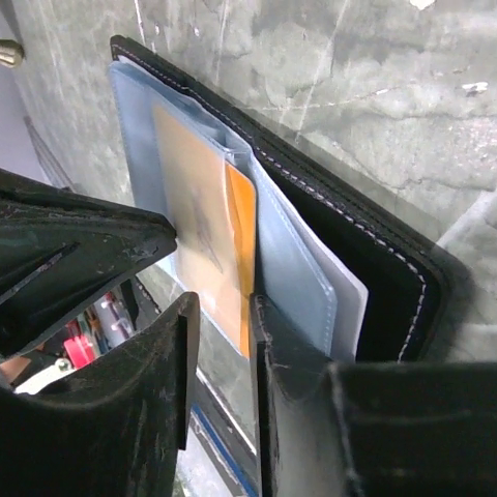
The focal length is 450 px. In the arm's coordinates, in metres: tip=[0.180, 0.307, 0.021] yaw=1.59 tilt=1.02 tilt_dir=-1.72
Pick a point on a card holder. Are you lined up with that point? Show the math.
Card holder: at (381, 249)
Where the gripper would land if lowered vertically: (240, 295)
Error right in the picture ≈ 0.048 m
Error up in the picture ≈ 0.056 m
Picture right, in the arm's axes = (cos(yaw), sin(yaw)) = (cos(1.59), sin(1.59)) = (-0.019, 1.000)
Picture up, in the arm's axes = (-sin(yaw), cos(yaw)) = (-1.000, -0.019)
Move = error right × picture right + error up × picture up = 0.048 × (-0.019, 1.000) + 0.056 × (-1.000, -0.019) = (-0.057, 0.047) m
New position = tip + move = (0.180, 0.307) + (-0.057, 0.047) = (0.123, 0.354) m
Length of the move = √((-0.057)² + 0.047²) = 0.074 m
Lined up (within 0.02 m)? 0.074 ≥ 0.02, so no
